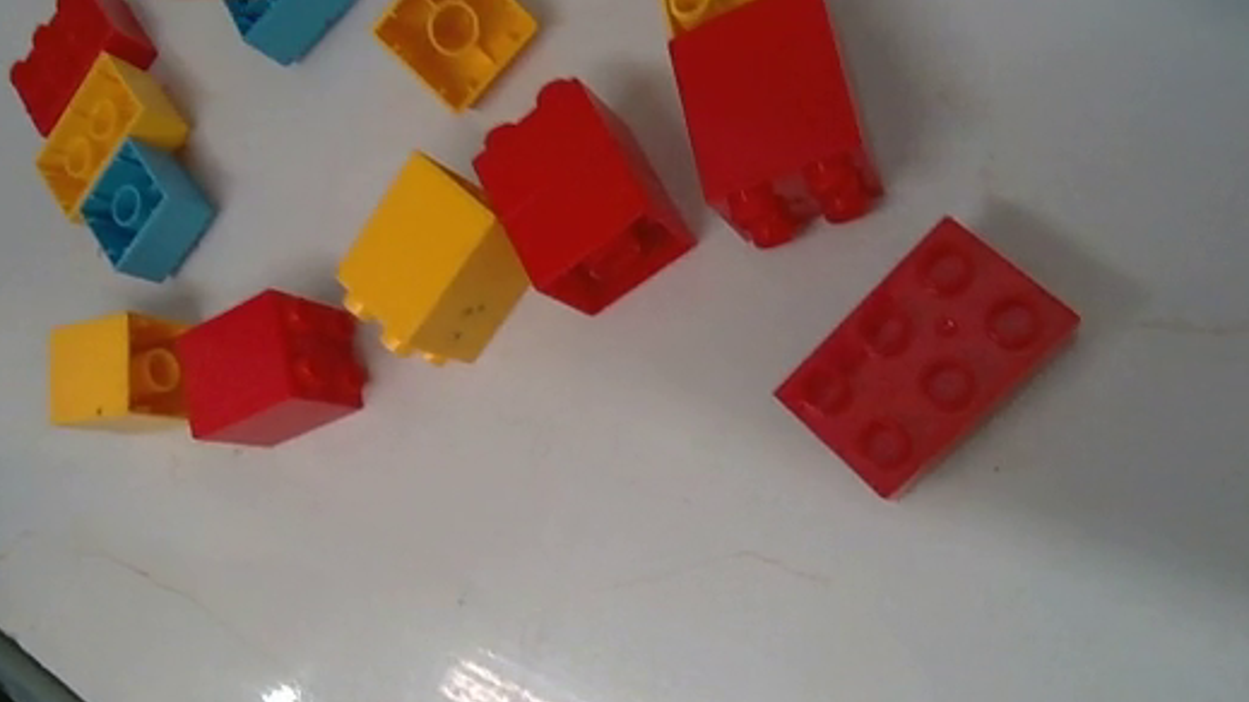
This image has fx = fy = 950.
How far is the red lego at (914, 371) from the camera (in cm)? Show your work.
True size ≈ 4.7 cm
Edge pixels: (835, 451), (1017, 269)
Size in the image = √((1017 − 835)² + (451 − 269)²) = 257 px
Distance from the camera = focal length × true size / size in the image = 950 × 4.7 / 257 = 17.4 cm
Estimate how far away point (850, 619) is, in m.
0.20
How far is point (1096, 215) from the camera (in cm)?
18.6
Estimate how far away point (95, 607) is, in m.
0.33
